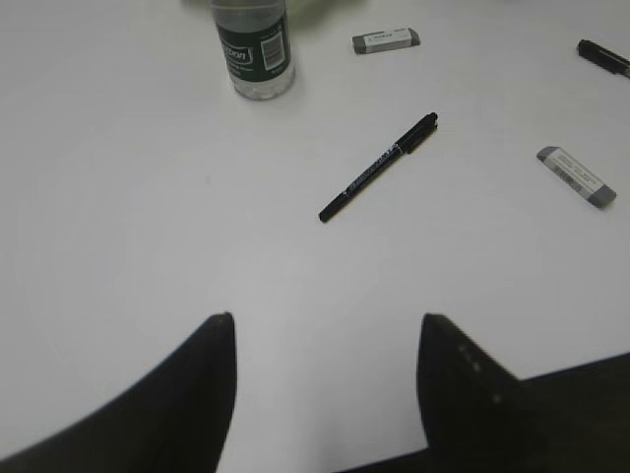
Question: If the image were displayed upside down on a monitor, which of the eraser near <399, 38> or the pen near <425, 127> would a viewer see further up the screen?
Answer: The pen.

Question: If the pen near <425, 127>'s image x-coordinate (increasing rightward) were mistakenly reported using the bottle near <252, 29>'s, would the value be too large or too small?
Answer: Too small.

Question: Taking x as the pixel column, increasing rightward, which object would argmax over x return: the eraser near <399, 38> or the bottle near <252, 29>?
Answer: The eraser.

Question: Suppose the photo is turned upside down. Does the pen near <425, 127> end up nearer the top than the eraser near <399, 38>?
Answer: Yes.

